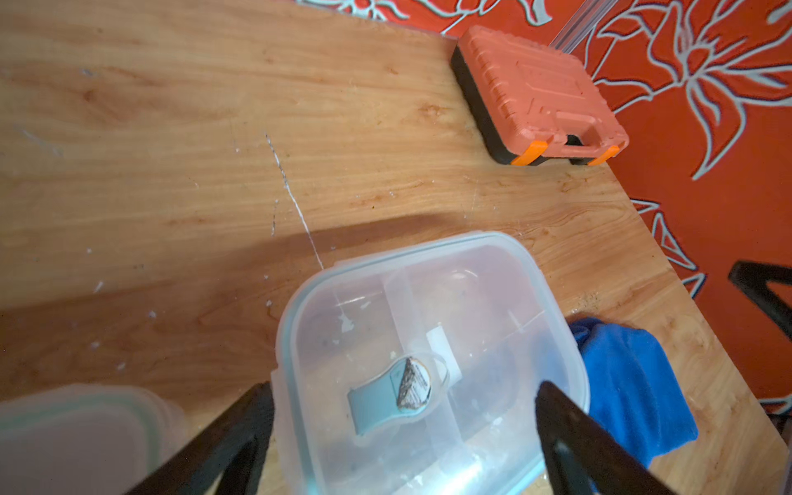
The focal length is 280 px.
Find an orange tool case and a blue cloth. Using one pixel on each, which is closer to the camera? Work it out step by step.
Orange tool case: pixel (543, 114), depth ≈ 36.2 cm
Blue cloth: pixel (639, 408), depth ≈ 25.5 cm
Comparison: 25.5 < 36.2
Closer: blue cloth
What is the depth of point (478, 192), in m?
0.34
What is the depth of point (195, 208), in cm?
20.3
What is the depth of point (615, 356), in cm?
27.4
